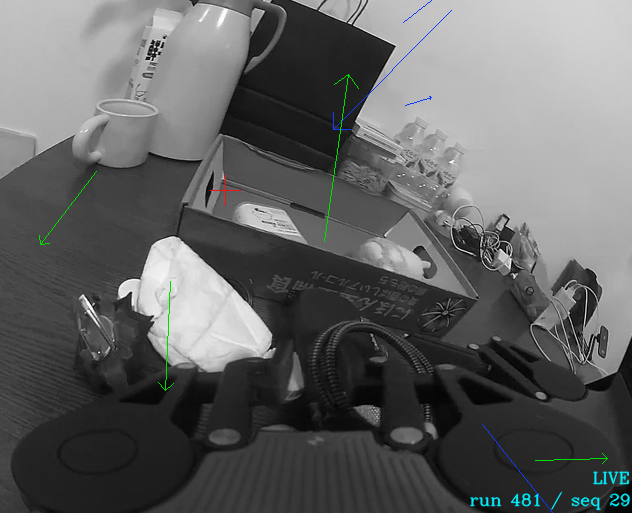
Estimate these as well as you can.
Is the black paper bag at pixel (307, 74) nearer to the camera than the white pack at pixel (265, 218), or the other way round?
the white pack
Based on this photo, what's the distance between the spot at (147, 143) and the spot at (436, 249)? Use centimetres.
44.4 cm
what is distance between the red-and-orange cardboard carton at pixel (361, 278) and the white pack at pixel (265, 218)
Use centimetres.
11.5 cm
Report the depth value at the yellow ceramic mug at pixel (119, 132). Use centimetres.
32.3 cm
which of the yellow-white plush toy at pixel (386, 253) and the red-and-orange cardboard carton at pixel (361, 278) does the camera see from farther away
the yellow-white plush toy
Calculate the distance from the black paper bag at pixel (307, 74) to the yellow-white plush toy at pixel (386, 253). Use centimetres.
39.5 cm
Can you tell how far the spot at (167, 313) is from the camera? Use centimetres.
19.1 cm
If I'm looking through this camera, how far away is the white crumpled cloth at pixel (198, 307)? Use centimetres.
20.7 cm
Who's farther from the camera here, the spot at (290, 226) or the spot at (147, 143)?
the spot at (147, 143)
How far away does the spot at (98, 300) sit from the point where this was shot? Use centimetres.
16.1 cm
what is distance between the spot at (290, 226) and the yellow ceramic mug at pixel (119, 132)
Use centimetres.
26.3 cm
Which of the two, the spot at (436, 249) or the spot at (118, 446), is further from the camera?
the spot at (436, 249)
